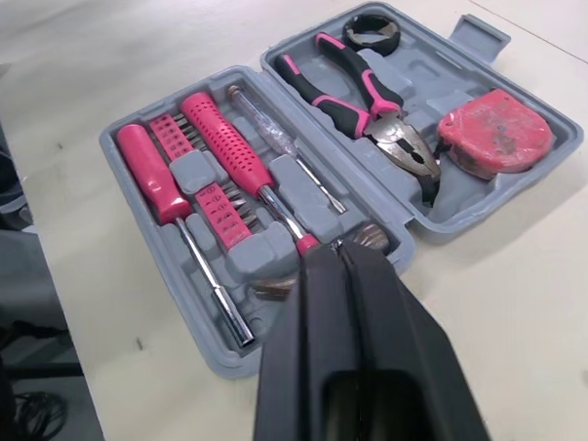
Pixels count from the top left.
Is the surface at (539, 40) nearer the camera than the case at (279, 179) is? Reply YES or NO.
NO

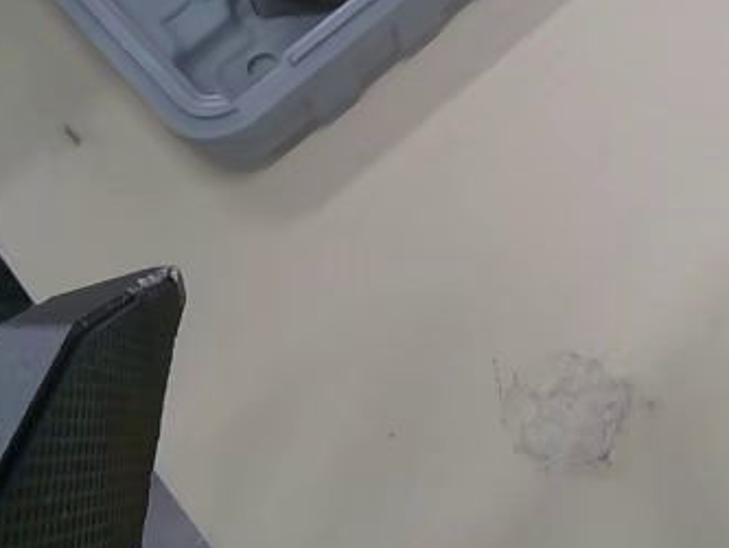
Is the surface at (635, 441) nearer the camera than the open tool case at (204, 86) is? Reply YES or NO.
YES

